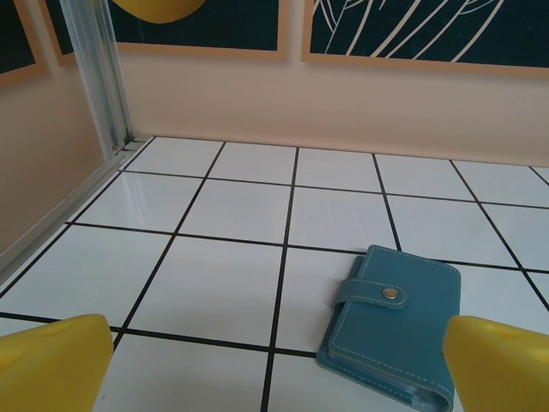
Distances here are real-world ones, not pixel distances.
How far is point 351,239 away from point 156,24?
36.3cm

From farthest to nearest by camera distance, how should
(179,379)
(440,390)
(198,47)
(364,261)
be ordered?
1. (198,47)
2. (364,261)
3. (179,379)
4. (440,390)

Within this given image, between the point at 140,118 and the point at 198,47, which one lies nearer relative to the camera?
the point at 198,47

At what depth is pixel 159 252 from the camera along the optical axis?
11.10 inches

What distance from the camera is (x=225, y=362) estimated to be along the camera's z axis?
20.5 centimetres

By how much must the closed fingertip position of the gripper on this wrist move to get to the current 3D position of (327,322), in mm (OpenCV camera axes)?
(36, 44, 138)

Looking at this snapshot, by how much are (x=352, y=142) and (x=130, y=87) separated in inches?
12.75

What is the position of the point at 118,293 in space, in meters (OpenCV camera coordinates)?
(-0.113, 0.062, 0.247)

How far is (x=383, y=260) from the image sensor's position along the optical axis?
10.09 inches

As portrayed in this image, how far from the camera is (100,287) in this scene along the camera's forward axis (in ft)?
0.820

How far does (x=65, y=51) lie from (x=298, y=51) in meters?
0.281

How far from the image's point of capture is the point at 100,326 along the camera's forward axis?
0.296ft

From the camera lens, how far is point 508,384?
7.0cm

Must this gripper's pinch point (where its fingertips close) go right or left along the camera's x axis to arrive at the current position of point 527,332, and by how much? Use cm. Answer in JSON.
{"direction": "right", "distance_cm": 5.8}

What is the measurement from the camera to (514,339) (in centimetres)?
7.5

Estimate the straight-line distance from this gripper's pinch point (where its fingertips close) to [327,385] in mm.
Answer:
127

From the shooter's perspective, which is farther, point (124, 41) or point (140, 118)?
point (140, 118)

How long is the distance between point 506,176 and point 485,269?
0.192 m

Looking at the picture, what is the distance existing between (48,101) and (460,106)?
0.499 meters

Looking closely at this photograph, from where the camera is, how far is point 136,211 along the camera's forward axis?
32.8cm

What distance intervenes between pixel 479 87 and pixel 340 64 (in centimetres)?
17.8

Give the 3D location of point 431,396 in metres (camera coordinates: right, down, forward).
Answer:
(0.087, 0.103, 0.184)

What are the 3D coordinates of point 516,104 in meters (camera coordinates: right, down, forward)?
(0.310, -0.132, 0.427)

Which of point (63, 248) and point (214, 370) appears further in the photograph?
point (63, 248)

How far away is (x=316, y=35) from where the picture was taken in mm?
413

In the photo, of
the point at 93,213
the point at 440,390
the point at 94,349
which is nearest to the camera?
the point at 94,349

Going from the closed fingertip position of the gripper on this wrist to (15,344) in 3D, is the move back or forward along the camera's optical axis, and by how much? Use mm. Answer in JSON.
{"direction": "back", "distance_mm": 20}
